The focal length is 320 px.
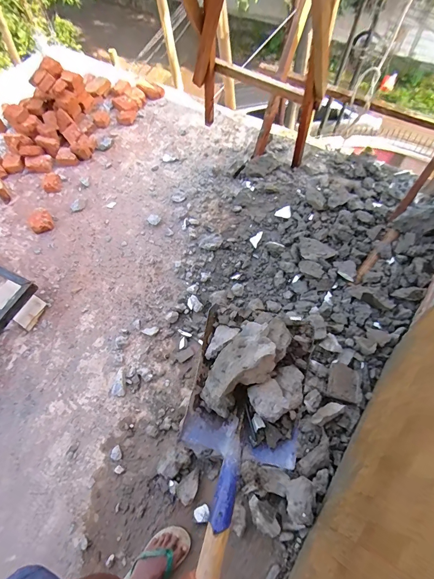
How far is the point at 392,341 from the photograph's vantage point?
125.4 cm

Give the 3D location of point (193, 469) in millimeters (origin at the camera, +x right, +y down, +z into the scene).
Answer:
(-86, 647, 1168)

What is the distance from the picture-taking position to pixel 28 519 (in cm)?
113.6

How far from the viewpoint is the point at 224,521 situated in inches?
20.90

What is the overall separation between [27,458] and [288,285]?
1260mm

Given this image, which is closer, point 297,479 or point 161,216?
point 297,479

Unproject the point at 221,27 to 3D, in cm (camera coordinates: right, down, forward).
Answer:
(2.2, -144.5, 179.0)

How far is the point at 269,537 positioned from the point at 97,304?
114.5 cm

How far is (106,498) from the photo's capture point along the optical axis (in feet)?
3.797

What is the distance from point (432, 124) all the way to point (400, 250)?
2.497ft

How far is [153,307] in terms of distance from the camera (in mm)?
1511

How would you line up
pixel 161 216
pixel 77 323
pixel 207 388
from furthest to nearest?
pixel 161 216, pixel 77 323, pixel 207 388

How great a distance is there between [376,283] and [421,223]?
0.341 meters

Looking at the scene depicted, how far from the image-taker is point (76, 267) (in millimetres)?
1631

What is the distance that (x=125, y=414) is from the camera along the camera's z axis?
129.5 cm

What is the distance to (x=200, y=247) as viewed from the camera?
162.9 centimetres

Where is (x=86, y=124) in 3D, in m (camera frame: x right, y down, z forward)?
(-0.823, -1.041, 2.046)

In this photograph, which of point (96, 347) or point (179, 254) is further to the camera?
point (179, 254)

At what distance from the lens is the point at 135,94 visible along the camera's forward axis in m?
2.162

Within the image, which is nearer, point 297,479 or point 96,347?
point 297,479

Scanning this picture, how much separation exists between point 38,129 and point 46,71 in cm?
32.0

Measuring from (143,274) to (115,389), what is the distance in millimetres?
549

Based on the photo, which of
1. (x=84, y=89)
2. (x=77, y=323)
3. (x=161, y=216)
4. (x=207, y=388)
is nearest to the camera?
(x=207, y=388)
